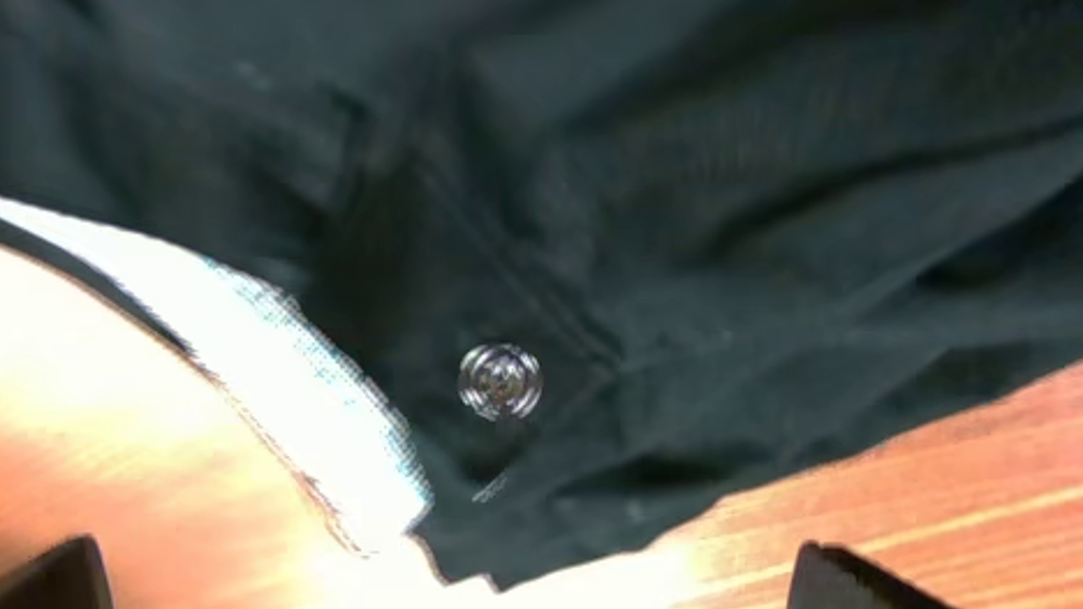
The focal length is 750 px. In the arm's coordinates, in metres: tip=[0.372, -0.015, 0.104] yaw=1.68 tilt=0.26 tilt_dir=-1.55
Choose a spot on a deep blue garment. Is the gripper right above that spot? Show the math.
Deep blue garment: at (746, 142)
Spot straight below the gripper: (577, 268)
Error right in the picture ≈ 0.037 m
Error up in the picture ≈ 0.034 m
Picture right, in the arm's axes = (cos(yaw), sin(yaw)) = (cos(1.68), sin(1.68)) = (-0.109, 0.994)
Picture up, in the arm's axes = (-sin(yaw), cos(yaw)) = (-0.994, -0.109)
Move = error right × picture right + error up × picture up = 0.037 × (-0.109, 0.994) + 0.034 × (-0.994, -0.109) = (-0.038, 0.033) m
Goal = tip + move = (0.372, -0.015) + (-0.038, 0.033) = (0.334, 0.018) m
Distance to move = √((-0.038)² + 0.033²) = 0.050 m
Lined up (within 0.02 m)? 0.050 ≥ 0.02, so no
